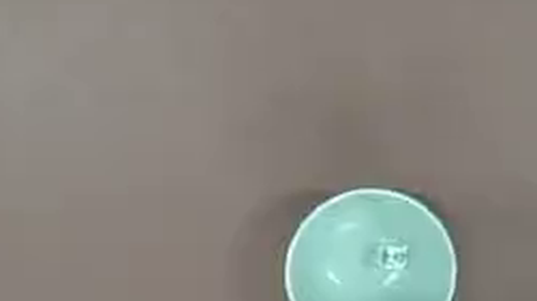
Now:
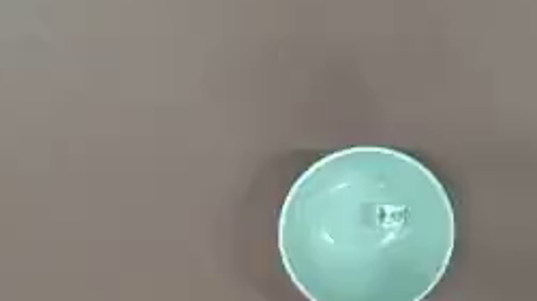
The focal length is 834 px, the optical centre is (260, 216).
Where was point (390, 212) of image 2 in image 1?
[393, 253]
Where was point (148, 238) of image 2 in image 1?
[157, 276]
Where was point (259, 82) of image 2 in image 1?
[268, 126]
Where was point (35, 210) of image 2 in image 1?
[47, 248]
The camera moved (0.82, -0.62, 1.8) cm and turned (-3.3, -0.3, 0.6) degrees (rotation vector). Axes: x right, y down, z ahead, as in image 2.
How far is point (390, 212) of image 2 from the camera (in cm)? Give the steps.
Same point in image 1: (393, 253)
Lens distortion: small
Corrected for the turn = (393, 253) rotated by (3.3, 0.3, -0.6) degrees = (397, 204)
Parallax in y = 204 - 212 = -8 px, too small to triangulate
Depth by eye ~ 60.7 cm
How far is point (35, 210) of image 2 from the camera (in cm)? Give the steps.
Same point in image 1: (47, 248)
Lens distortion: small
Corrected for the turn = (47, 248) rotated by (3.3, 0.3, -0.6) degrees = (52, 202)
Parallax in x = 52 - 35 = 17 px
Pixels from centre = 52 - 260 = -208 px
Depth = (focal length * move right - pixels from centre * move ahead) / parallax = (834 * 0.82 - (-208) * 1.8) / 17 = (683.88 - (-374.4)) / 17 = 1058.28 / 17 = 62.3 cm
